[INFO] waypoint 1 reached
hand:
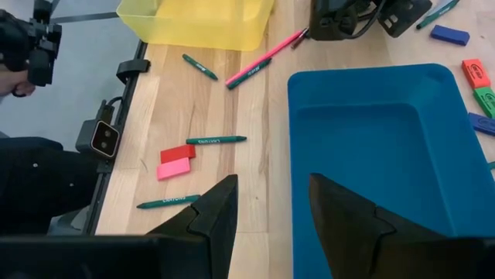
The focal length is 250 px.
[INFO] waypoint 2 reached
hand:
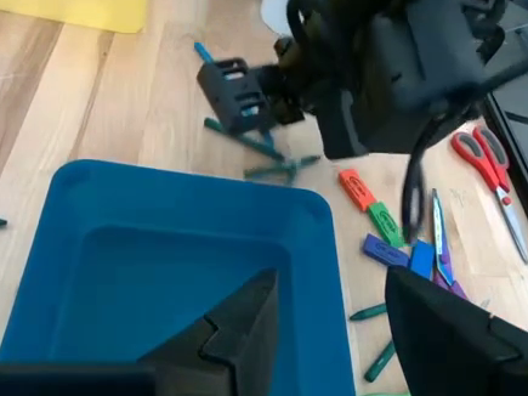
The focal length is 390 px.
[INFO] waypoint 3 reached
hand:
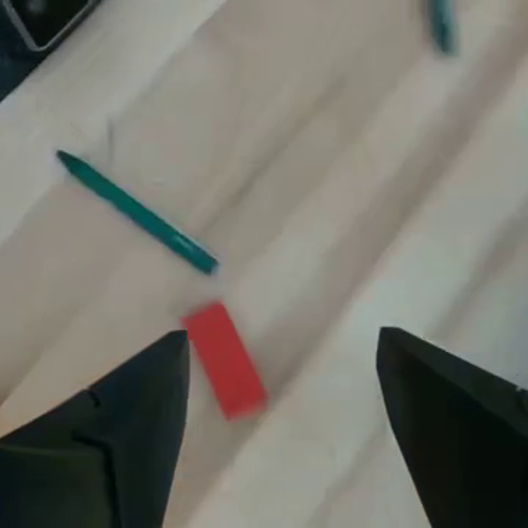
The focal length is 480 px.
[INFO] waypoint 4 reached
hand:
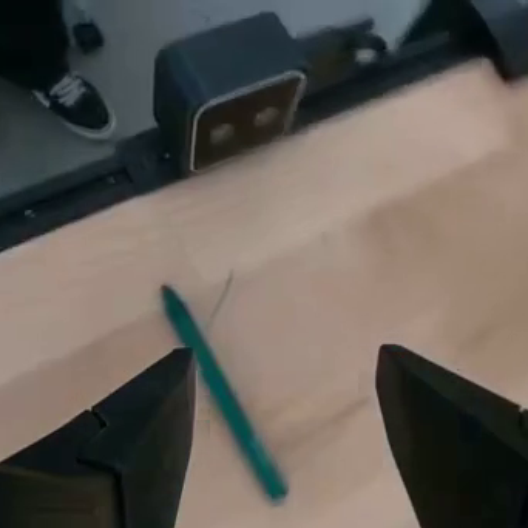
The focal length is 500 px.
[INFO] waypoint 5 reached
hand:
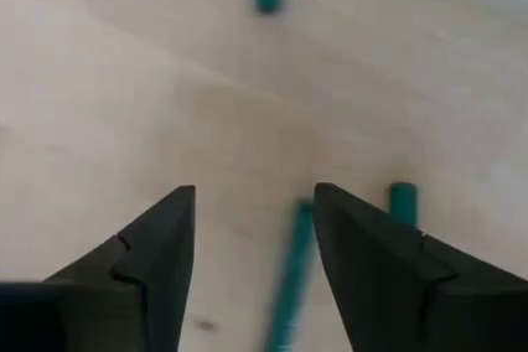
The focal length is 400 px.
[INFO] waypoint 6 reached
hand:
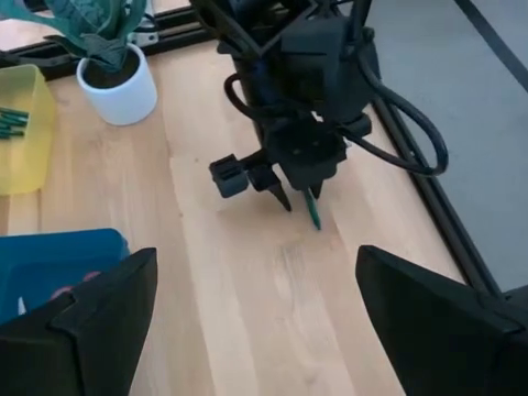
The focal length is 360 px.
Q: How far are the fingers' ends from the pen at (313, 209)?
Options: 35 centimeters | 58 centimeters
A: 35 centimeters
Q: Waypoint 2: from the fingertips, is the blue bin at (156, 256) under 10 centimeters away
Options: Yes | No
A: No
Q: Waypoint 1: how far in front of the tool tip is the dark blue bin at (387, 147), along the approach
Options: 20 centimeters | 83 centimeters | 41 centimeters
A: 20 centimeters
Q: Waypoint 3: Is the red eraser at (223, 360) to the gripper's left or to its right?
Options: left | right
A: left
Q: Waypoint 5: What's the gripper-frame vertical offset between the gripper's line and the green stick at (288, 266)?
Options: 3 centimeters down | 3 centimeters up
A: 3 centimeters down
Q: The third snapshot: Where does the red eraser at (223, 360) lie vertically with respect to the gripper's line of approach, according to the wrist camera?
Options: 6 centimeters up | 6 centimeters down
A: 6 centimeters down
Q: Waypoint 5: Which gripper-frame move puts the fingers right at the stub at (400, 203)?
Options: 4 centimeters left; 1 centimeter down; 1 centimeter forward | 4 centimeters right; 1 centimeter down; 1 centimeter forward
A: 4 centimeters right; 1 centimeter down; 1 centimeter forward
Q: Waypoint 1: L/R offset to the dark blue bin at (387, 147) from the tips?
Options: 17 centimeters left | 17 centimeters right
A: 17 centimeters right
